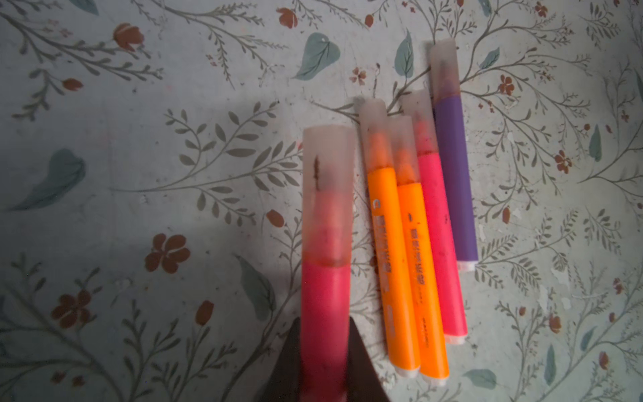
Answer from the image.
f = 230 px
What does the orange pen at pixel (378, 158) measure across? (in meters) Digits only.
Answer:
0.014
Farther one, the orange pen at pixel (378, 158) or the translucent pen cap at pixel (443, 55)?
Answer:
translucent pen cap
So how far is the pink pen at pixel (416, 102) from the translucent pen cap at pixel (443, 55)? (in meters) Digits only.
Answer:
0.042
